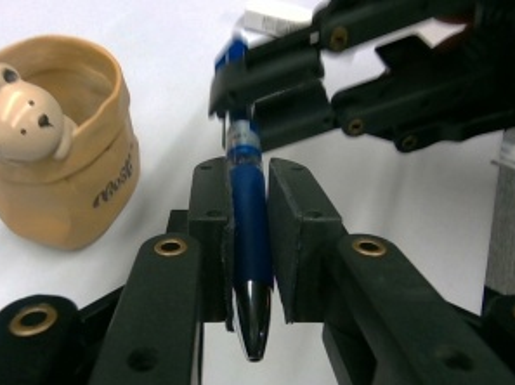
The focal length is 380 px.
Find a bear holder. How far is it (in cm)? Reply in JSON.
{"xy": [39, 110], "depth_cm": 13.0}
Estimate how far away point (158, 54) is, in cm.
30.2
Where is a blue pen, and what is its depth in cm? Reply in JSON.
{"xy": [254, 271], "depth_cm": 8.5}
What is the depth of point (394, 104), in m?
0.132
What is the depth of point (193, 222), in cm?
7.2
